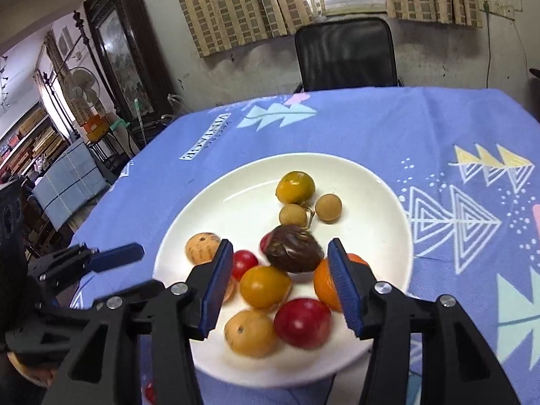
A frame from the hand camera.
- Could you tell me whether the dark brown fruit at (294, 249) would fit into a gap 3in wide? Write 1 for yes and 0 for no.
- 1
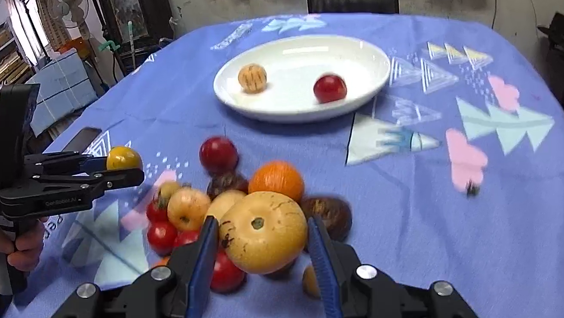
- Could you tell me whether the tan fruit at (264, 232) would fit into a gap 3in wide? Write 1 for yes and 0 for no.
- 1
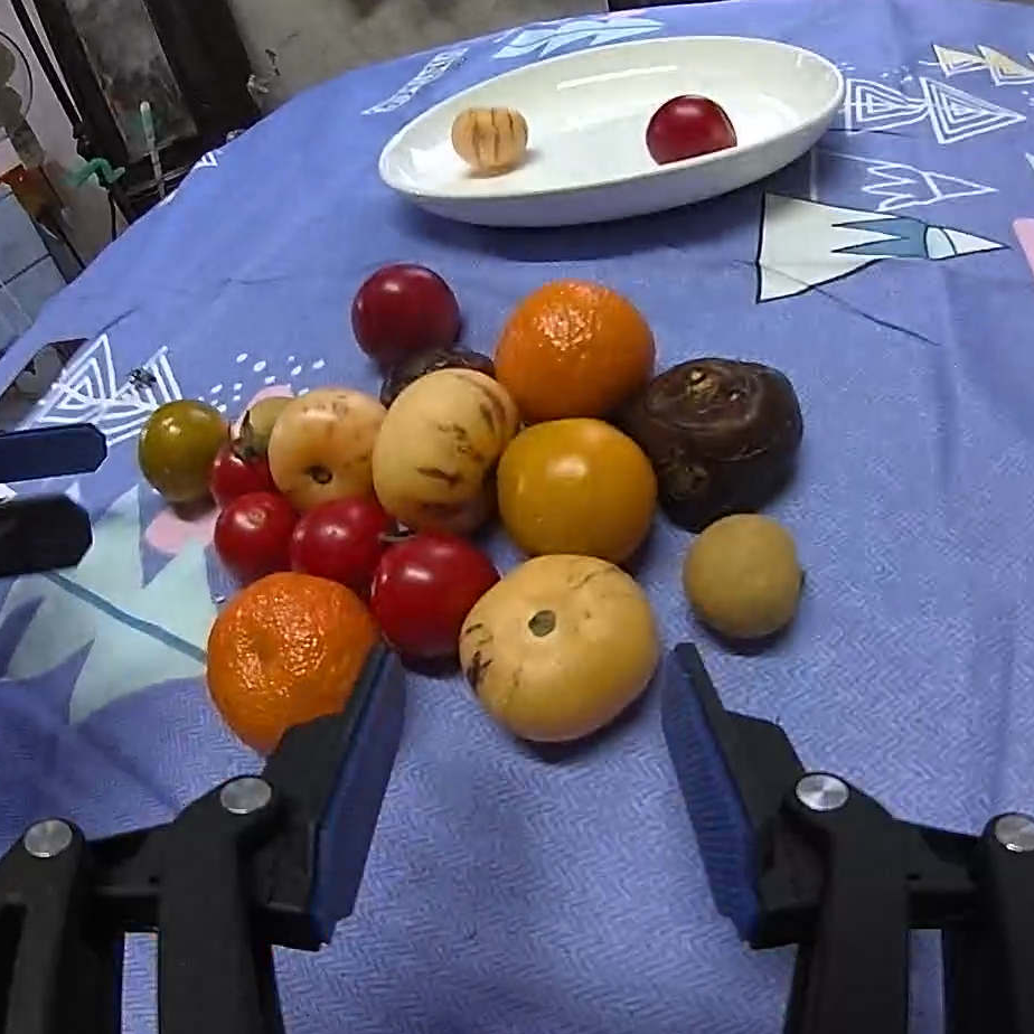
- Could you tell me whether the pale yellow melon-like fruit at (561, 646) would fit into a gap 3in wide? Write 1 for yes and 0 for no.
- 1
